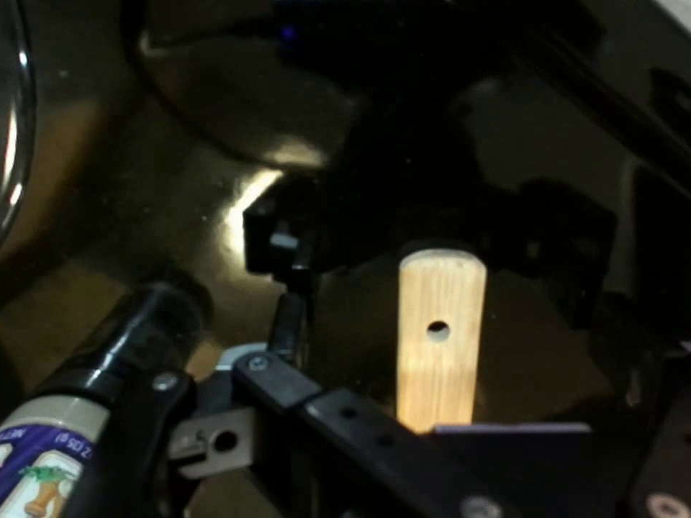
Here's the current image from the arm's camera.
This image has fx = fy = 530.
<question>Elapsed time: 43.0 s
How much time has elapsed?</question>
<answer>43.0 seconds</answer>
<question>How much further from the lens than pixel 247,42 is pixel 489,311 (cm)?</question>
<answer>3.1 centimetres</answer>
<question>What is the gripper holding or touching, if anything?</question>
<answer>It doesn't clearly appear to be holding anything, though a flat wooden piece is near its jaws.</answer>
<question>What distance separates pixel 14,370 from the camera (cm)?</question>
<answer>18.0 centimetres</answer>
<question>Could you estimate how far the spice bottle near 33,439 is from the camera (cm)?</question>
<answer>15.6 centimetres</answer>
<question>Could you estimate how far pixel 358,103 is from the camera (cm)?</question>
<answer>14.3 centimetres</answer>
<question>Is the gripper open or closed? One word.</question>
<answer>Open</answer>
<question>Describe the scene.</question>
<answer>A dark, glossy surface reflects a bright light, with black mechanical parts in the foreground. A flat, light wooden piece with a rounded end and a hole is near the centre right. A bottle with a black cap and a purple label lies at the lower left, and part of a clear or shiny rim shows at the left edge.</answer>
